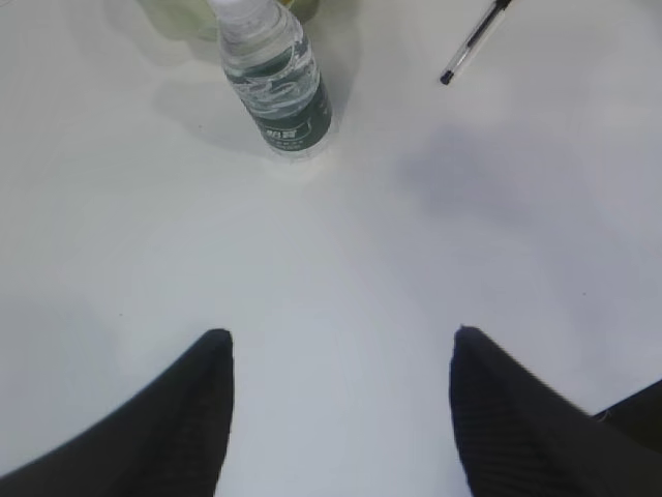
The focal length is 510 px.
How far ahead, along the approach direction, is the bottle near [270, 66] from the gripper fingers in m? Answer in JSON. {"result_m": 0.215}
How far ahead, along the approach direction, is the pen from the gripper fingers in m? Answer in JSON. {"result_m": 0.356}
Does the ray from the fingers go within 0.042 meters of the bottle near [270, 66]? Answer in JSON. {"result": false}
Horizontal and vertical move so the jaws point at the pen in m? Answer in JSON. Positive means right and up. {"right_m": 0.110, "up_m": 0.064}
